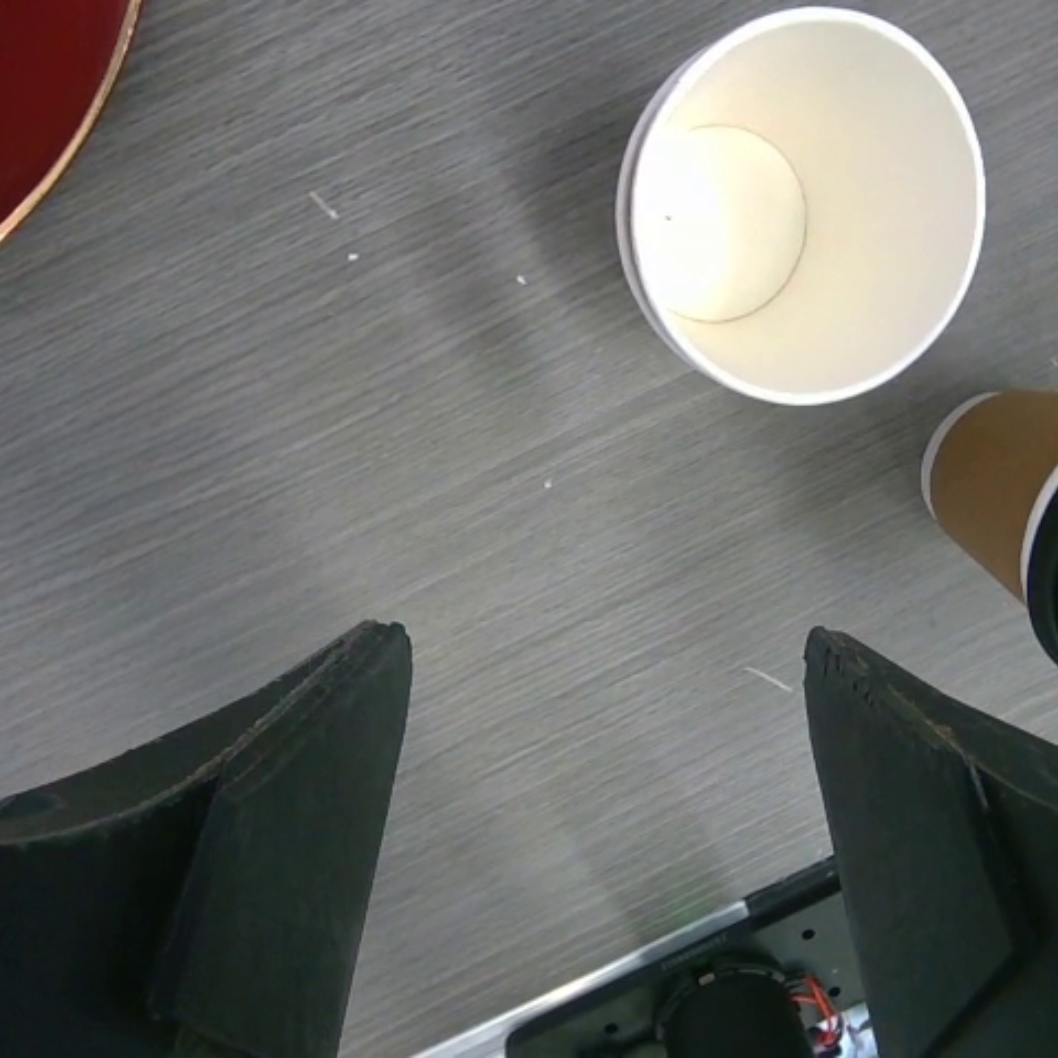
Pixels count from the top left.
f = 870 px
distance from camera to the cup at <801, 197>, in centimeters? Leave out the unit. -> 28
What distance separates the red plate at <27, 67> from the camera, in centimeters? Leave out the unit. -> 25
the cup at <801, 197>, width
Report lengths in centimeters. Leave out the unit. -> 9
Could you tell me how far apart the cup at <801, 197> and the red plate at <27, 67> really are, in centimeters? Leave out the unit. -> 23
